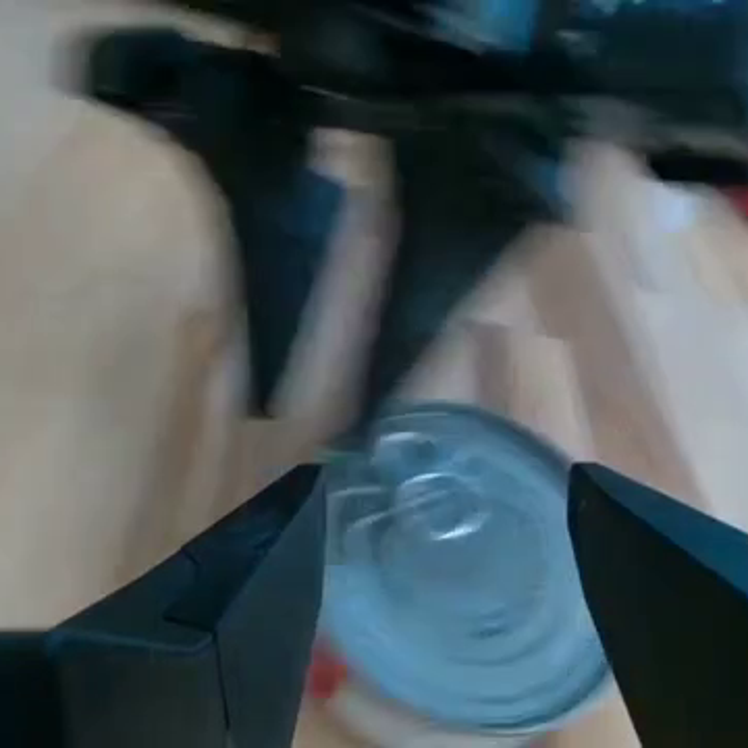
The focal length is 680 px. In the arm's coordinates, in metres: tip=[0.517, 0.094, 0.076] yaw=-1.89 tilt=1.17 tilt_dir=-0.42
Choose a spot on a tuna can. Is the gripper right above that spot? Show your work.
Tuna can: pixel (460, 661)
Going straight down, the gripper lands at: (364, 662)
Error right in the image ≈ 0.023 m
Error up in the image ≈ 0.001 m
Image right, in the arm's axes = (cos(yaw), sin(yaw)) = (cos(-1.89), sin(-1.89)) = (-0.314, -0.949)
Image up, in the arm's axes = (-sin(yaw), cos(yaw)) = (0.949, -0.314)
Move = error right × image right + error up × image up = 0.023 × (-0.314, -0.949) + 0.001 × (0.949, -0.314) = (-0.006, -0.022) m
Goal = tip + move = (0.517, 0.094) + (-0.006, -0.022) = (0.511, 0.072) m
Length of the move = √((-0.006)² + (-0.022)²) = 0.023 m
Lined up (within 0.02 m)? 0.023 ≥ 0.02, so no
